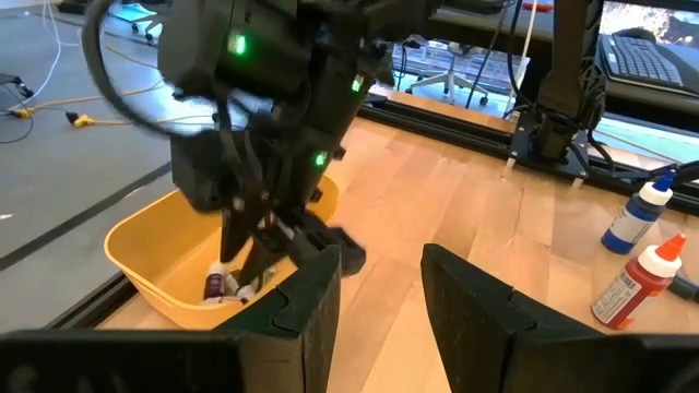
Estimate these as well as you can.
Question: camera view, up or down, to get the fingers pointed at the red-capped bottle near [641, 282]
Answer: Shift down.

Question: Looking down the gripper's axis, how far ahead of the tips is the yellow plastic bin near [164, 243]? Report lengths in centimetres.
Answer: Around 22.6 cm forward.

Question: How far is the red-capped bottle near [641, 282] in front of your fingers, counting only the direction they point? Report lengths in centimetres.
Answer: Close to 18.3 cm.

